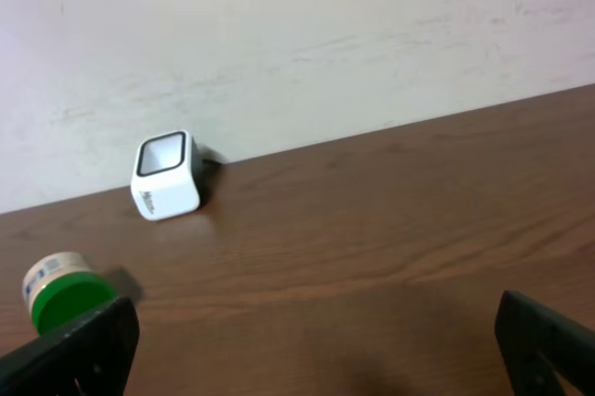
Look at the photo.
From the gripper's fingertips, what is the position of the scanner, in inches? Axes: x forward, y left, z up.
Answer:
[15.1, 7.6, 2.5]
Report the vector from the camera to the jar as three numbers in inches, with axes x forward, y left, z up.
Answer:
[12.1, 8.5, -3.4]
